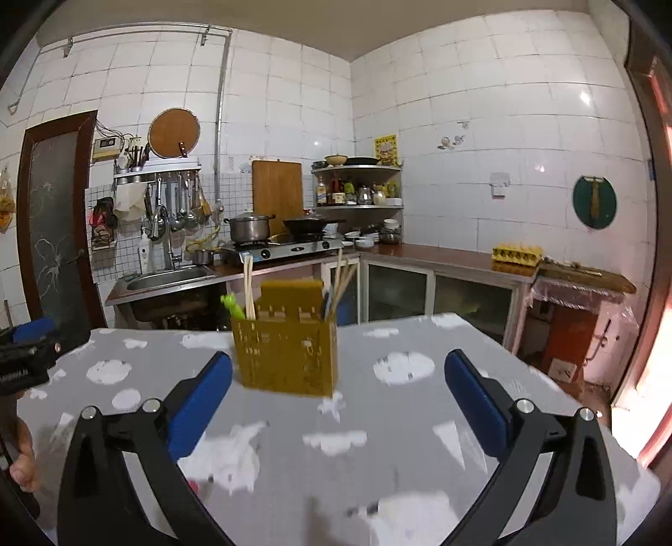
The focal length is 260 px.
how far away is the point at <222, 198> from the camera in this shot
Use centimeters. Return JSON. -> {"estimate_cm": 161.7}
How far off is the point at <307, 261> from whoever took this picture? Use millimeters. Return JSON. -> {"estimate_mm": 1475}
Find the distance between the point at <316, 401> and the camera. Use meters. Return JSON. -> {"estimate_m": 0.360}
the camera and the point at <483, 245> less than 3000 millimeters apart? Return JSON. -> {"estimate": true}
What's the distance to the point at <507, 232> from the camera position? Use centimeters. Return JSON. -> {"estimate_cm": 145.6}
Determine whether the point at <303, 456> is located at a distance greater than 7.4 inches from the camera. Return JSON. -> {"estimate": true}
